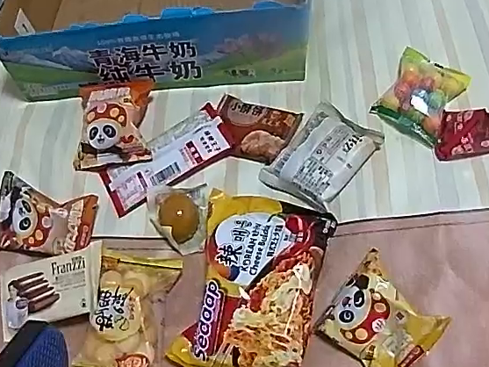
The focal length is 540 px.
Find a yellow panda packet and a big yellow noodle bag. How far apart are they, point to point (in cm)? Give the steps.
Yellow panda packet: at (380, 320), depth ≈ 44.5 cm
Big yellow noodle bag: at (262, 290), depth ≈ 46.5 cm
Offset across the image ≈ 10.4 cm
Depth offset = 46.5 - 44.5 = 2.0 cm
Distance = √(offset across the image² + depth offset²) = √(10.4² + 2.0²) = 10.6 cm
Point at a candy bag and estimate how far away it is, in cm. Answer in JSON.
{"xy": [421, 92], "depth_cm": 55.4}
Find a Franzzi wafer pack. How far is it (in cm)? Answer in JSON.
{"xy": [51, 285], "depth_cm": 48.6}
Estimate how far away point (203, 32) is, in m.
0.512
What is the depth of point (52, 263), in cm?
49.7
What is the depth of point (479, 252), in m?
0.487
